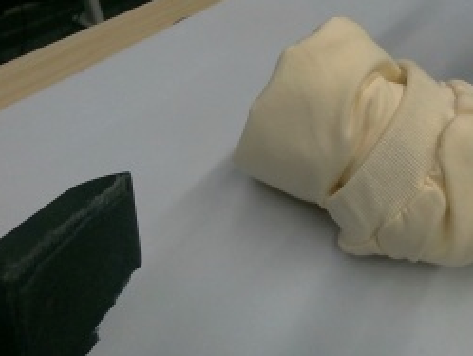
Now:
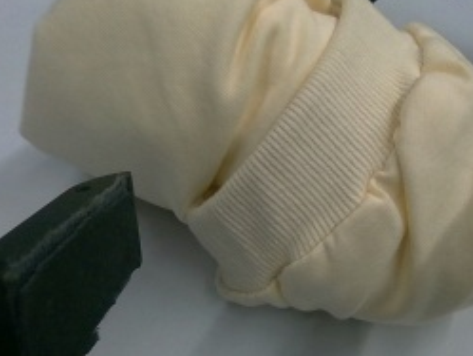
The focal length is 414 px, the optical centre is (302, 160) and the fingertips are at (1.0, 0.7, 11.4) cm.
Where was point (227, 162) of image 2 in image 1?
[346, 171]
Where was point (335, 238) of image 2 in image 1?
[407, 209]
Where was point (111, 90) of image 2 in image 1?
[288, 136]
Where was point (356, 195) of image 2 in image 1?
[418, 185]
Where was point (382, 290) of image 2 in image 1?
[436, 240]
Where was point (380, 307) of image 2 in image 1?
[435, 250]
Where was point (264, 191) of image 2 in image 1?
[368, 184]
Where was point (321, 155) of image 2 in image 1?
[398, 165]
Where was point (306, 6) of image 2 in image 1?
[386, 82]
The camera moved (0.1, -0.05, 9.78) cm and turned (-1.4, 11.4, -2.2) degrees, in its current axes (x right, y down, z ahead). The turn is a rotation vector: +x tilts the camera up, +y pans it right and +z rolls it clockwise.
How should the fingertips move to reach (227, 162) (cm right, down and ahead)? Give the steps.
In image 1: (346, 171)
Lens distortion: small
Corrected for the turn = (346, 171) rotated by (1.4, -11.4, 2.2) degrees = (263, 161)
Shift in x = 263 - 227 = 36 px
Pixels from centre = 263 - 302 = -39 px
Depth = (focal length * move right - pixels from centre * move ahead) / shift = (414 * 0.1 - (-39) * 9.78) / 36 = (41.4 - (-381.42)) / 36 = 422.82 / 36 = 11.7 cm
Right of the camera = (x - centre x) * depth / focal length = (227 - 302) * 11.7 / 414 = -2.1 cm
Down from the camera = (y - centre y) * depth / focal length = (162 - 160) * 11.7 / 414 = 0.1 cm
Offset = (right, down, depth) - fingertips = (-2.1, 0.1, 11.7) - (1.0, 0.7, 11.4) = (-3.1, -0.6, 0.3) cm
Is that point where the fingertips would close? maybe
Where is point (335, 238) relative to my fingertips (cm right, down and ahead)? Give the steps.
In image 1: (407, 209)
Lens distortion: small
Corrected for the turn = (407, 209) rotated by (1.4, -11.4, 2.2) degrees = (321, 200)
Shift in y = 200 - 238 = -38 px
Pixels from centre = 200 - 160 = 40 px
Depth = (focal length * move down - pixels from centre * move ahead) / shift = (414 * (-0.05) - 40 * 9.78) / (-38) = (-20.7 - 391.2) / (-38) = -411.9 / (-38) = 10.8 cm
Right of the camera = (x - centre x) * depth / focal length = (335 - 302) * 10.8 / 414 = 0.9 cm
Down from the camera = (y - centre y) * depth / focal length = (238 - 160) * 10.8 / 414 = 2.0 cm
Offset = (right, down, depth) - fingertips = (0.9, 2.0, 10.8) - (1.0, 0.7, 11.4) = (-0.1, 1.3, -0.6) cm
Is that point where the fingertips would close? maybe
